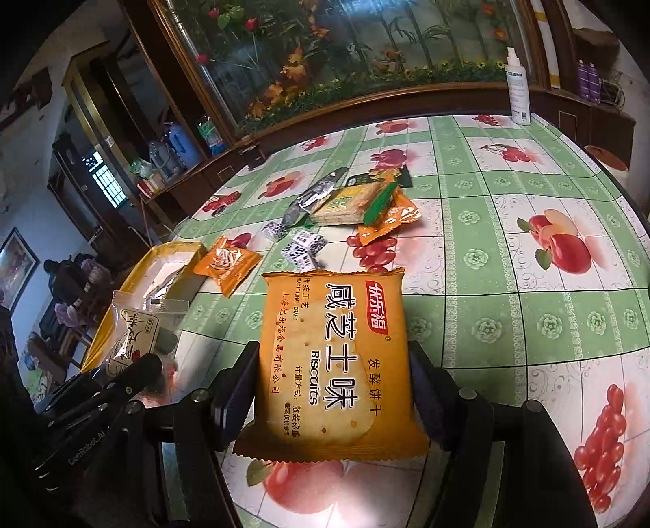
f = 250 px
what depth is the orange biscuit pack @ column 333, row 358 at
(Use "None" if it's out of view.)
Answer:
Looks like 10.1 centimetres.
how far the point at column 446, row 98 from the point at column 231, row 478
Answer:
Around 134.5 centimetres.
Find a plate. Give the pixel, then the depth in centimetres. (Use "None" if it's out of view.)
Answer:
None
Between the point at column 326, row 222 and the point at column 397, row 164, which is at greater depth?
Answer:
The point at column 397, row 164 is deeper.
